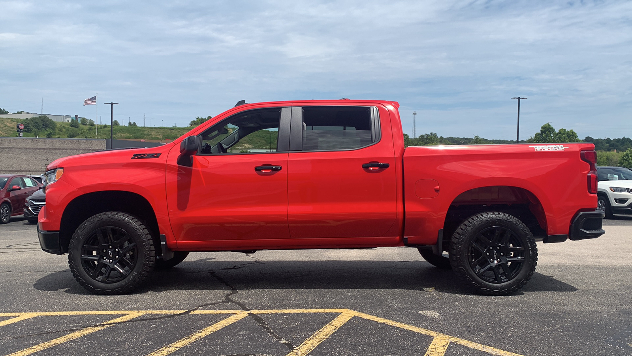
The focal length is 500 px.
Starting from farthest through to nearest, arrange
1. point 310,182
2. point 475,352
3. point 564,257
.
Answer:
1. point 564,257
2. point 310,182
3. point 475,352

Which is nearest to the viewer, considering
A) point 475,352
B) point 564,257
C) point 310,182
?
point 475,352

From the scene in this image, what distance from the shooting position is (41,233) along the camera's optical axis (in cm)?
524

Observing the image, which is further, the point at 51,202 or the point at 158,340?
the point at 51,202

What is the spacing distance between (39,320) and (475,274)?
4122mm

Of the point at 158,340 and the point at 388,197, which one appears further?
the point at 388,197

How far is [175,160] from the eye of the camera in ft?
16.9

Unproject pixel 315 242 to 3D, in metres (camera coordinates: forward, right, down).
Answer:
(5.22, -0.01, 0.68)

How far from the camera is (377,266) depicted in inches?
272

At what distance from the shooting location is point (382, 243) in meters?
5.25

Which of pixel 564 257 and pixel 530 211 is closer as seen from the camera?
pixel 530 211

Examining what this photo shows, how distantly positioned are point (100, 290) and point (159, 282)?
0.82m

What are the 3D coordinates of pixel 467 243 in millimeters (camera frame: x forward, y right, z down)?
(5117, 1569, 675)

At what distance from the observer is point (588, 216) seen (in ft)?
16.8

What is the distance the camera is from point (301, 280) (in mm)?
5891

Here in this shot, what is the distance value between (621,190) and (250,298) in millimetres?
13749

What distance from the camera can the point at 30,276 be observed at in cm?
621

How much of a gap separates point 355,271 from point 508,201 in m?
2.13

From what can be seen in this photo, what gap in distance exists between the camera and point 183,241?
17.1ft

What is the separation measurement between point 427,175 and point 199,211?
93.8 inches

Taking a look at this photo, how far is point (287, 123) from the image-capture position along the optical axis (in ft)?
17.6

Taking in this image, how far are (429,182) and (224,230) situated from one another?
2.18 metres

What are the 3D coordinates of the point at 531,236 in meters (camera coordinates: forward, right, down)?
(5.10, 2.22, 0.60)
